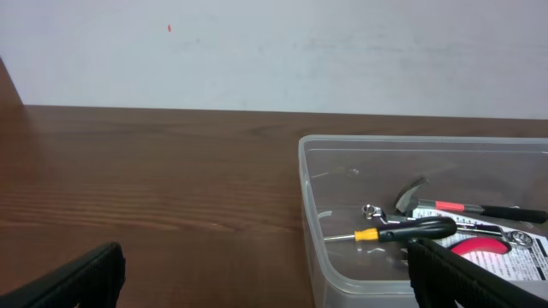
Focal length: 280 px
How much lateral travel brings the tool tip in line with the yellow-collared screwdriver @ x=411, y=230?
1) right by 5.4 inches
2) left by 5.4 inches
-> 1
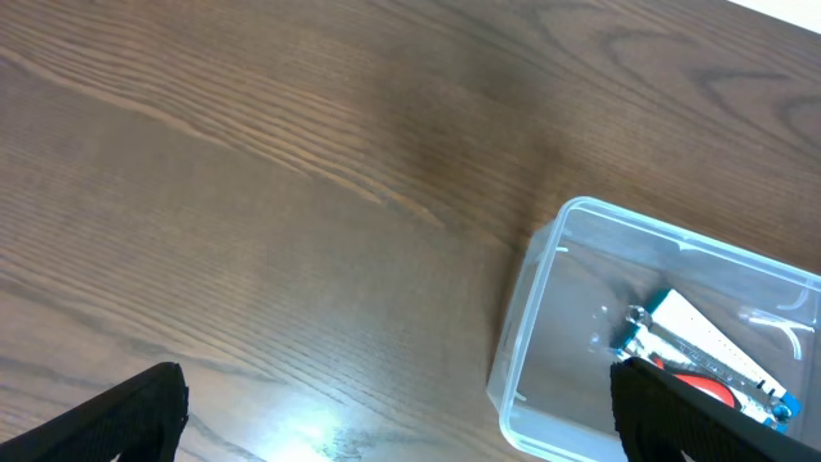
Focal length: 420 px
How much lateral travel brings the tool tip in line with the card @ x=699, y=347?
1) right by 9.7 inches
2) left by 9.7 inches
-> 1
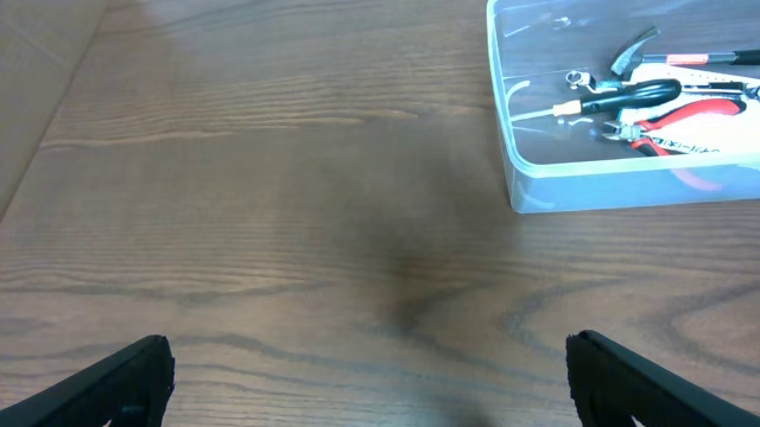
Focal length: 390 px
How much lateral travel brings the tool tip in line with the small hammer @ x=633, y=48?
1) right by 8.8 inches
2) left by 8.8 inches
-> 1
